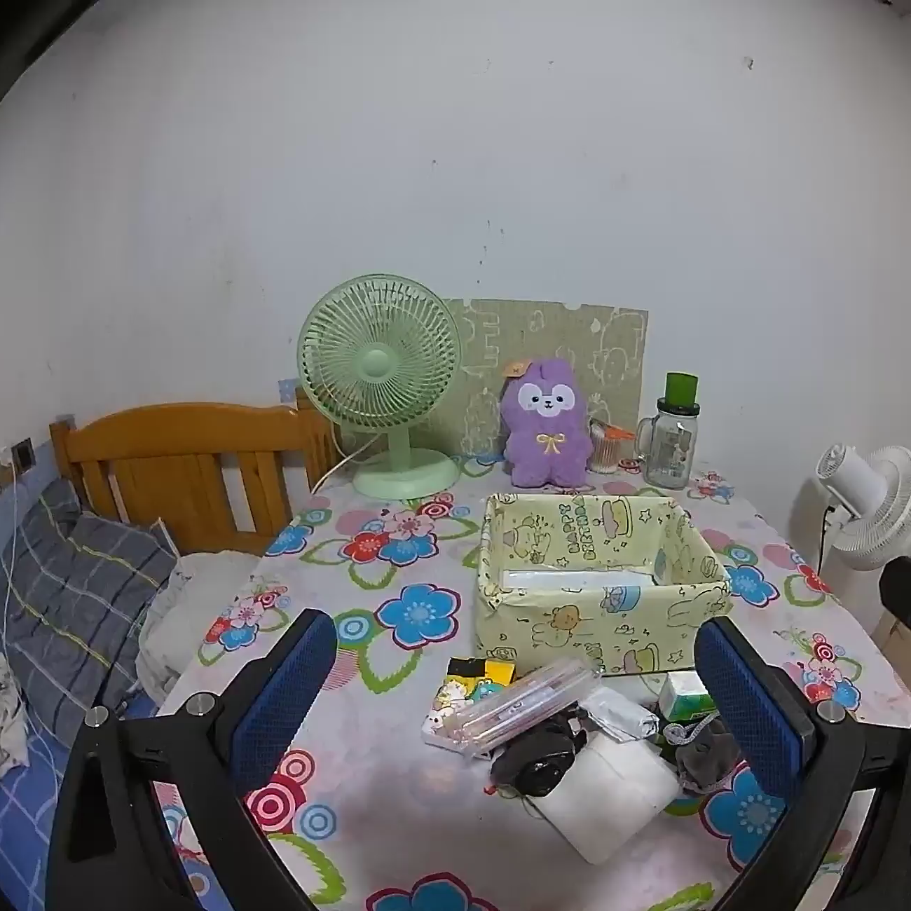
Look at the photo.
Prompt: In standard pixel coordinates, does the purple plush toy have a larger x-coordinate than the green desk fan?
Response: yes

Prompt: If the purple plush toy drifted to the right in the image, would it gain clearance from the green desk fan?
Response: yes

